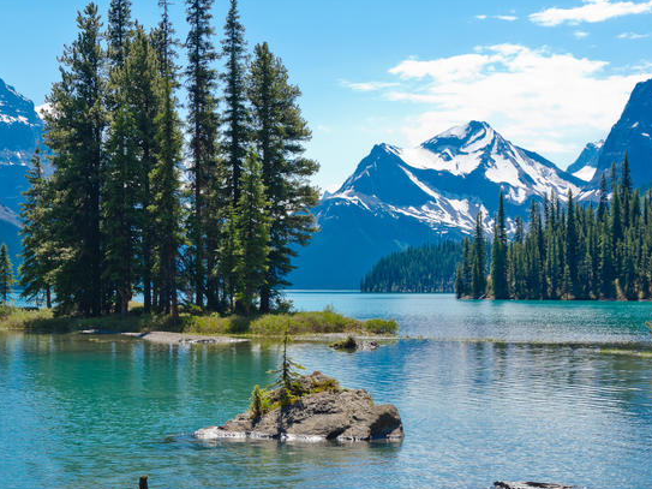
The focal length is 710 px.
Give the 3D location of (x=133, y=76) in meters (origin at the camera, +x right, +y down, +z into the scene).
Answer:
(-18.07, -15.81, 66.00)

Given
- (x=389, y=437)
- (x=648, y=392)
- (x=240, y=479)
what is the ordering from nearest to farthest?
1. (x=240, y=479)
2. (x=389, y=437)
3. (x=648, y=392)

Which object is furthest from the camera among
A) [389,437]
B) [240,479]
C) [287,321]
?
[287,321]

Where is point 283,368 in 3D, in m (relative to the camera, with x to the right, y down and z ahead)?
(-1.55, 4.54, 25.96)

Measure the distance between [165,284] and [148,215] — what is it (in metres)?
6.48

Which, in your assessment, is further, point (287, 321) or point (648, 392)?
point (287, 321)

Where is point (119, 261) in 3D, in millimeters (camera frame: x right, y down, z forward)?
(-19294, 1567, 65293)

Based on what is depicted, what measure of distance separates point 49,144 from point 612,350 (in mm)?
54208

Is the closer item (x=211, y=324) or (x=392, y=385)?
(x=392, y=385)

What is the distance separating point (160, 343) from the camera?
188 feet

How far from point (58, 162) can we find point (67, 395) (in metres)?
42.1

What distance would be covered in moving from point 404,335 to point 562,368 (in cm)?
2647

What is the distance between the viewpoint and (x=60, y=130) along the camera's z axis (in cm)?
6785

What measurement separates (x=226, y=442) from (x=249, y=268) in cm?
3985

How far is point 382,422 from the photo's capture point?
24.2 meters

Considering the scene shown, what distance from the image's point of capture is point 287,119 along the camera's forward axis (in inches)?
2721

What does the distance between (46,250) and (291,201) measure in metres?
23.9

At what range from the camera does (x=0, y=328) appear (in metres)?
73.8

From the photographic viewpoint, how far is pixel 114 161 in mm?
63591

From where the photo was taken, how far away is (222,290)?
6770 cm

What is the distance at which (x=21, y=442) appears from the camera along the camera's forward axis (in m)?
22.4

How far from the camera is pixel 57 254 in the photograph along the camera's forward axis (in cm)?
6615

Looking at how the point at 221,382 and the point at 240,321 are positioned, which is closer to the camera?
the point at 221,382
